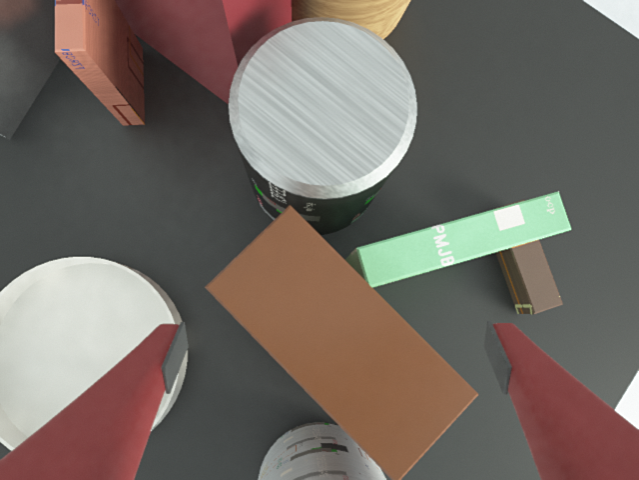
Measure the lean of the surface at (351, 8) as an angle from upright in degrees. 4 deg
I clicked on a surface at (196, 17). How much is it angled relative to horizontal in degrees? 90 deg
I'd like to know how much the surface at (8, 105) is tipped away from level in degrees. 90 deg
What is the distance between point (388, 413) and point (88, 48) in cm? 19.1 cm
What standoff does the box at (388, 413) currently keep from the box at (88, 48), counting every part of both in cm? 11.2 cm
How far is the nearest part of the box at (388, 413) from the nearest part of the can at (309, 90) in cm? 0.9 cm
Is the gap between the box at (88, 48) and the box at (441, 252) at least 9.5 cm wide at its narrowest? yep
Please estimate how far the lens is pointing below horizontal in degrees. 82 deg
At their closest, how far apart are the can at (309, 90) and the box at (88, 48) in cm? 6.6 cm
